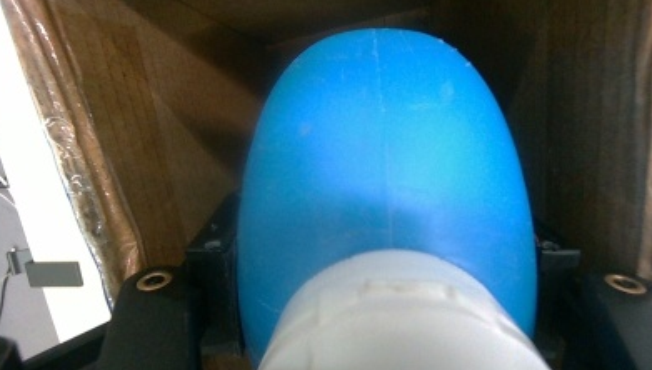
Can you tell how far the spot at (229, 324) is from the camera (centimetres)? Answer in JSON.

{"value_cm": 7.6}

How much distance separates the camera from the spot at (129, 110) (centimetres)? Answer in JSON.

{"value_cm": 7.7}

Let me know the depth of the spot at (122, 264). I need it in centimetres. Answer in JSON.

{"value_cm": 6.6}

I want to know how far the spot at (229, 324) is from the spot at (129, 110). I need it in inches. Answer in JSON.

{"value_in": 2.0}

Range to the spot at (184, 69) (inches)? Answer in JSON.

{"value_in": 4.1}

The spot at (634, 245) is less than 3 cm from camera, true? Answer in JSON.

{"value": false}

